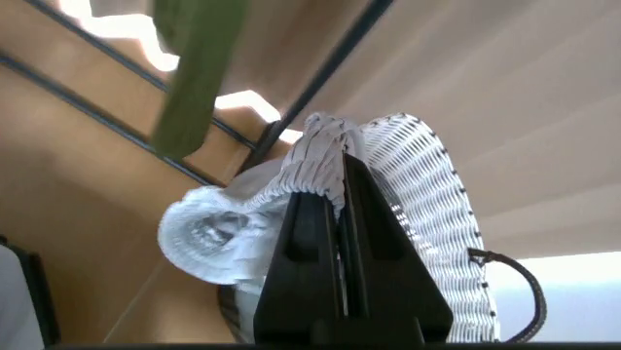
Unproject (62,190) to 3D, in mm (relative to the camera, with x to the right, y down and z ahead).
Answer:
(-514, 32, 634)

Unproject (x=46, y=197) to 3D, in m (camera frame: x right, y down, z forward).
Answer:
(-0.536, 0.045, 0.619)

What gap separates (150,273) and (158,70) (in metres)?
0.503

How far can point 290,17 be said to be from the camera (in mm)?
610

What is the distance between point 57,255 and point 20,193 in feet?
0.472

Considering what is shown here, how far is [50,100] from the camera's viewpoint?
26.37 inches

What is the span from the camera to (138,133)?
0.733 m

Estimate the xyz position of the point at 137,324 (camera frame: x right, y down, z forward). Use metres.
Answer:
(-0.354, 0.305, 0.627)

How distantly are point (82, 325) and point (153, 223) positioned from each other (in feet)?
0.743

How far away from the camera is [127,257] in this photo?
2.139 ft

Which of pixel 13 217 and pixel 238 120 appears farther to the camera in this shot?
pixel 238 120

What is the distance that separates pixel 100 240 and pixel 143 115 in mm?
303

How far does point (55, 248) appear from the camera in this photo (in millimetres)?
602

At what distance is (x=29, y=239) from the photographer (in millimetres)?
587

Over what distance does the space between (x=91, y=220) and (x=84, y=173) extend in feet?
0.347

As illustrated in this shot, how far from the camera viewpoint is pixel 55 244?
0.604 metres

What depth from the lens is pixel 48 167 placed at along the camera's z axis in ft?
2.084

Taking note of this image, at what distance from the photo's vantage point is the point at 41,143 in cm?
64.1

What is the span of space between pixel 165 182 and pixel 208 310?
30.8 centimetres
